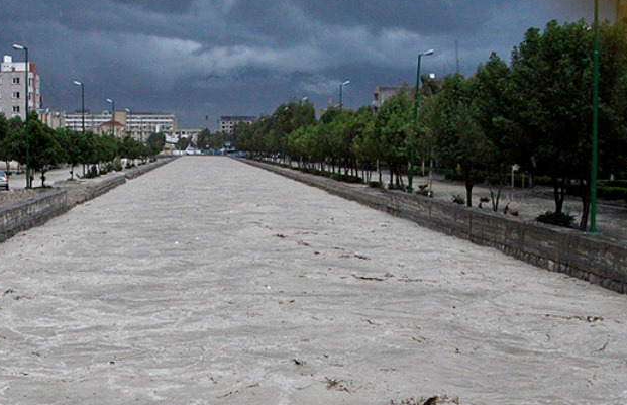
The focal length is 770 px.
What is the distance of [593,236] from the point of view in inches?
607

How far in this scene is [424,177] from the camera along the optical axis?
74283mm

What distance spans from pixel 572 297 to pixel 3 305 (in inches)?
386

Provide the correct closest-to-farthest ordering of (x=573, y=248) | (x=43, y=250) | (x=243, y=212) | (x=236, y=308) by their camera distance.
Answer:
(x=236, y=308) → (x=573, y=248) → (x=43, y=250) → (x=243, y=212)

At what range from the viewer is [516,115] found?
910 inches

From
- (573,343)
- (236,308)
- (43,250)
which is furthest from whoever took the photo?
(43,250)

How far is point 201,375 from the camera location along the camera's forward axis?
28.5 ft

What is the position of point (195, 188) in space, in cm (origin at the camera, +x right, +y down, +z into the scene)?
(-819, -98, 5316)

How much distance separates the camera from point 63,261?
18.1m

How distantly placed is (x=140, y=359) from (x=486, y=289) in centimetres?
755

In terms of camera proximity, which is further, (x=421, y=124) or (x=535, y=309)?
(x=421, y=124)

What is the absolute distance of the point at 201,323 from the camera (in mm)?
11270

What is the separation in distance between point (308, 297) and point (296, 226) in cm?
1334

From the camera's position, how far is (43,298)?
13393mm

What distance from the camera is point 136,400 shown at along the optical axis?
781cm

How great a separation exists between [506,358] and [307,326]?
9.60ft

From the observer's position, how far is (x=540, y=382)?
8597mm

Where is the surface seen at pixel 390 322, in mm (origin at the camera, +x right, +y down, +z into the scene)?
(1154, 1807, 11545)

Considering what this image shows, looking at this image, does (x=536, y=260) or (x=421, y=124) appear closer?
(x=536, y=260)

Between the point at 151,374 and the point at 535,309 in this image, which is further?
the point at 535,309

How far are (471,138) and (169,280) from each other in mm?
16811

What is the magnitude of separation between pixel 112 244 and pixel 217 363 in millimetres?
12894

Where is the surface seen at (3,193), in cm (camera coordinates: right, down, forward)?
(-1738, -51, 4297)
